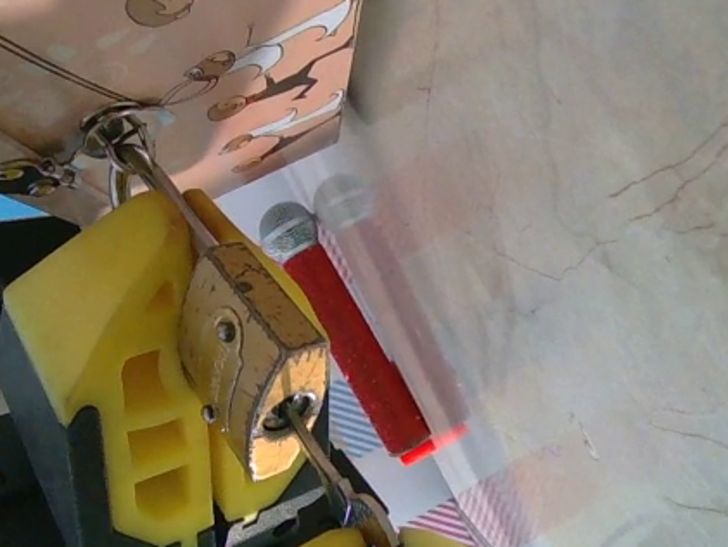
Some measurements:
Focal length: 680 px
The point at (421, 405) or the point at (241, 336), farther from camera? The point at (421, 405) sits farther back.
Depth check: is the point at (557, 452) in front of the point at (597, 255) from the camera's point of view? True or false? false
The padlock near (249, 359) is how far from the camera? Close to 107mm.
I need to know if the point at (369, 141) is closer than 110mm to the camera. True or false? false
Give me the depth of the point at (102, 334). It's 108mm away.
